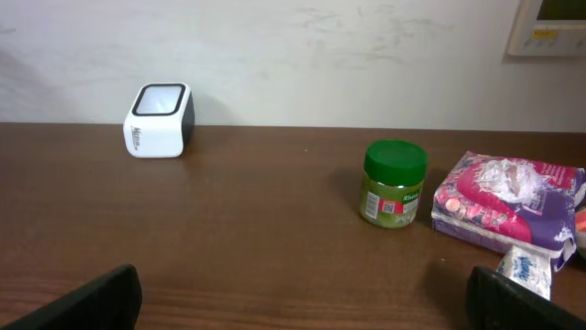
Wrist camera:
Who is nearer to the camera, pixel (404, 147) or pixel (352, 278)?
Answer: pixel (352, 278)
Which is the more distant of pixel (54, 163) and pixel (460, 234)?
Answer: pixel (54, 163)
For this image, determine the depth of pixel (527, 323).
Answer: 6.9 centimetres
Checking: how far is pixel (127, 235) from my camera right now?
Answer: 36.0 centimetres
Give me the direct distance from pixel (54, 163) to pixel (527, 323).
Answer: 61.0 centimetres
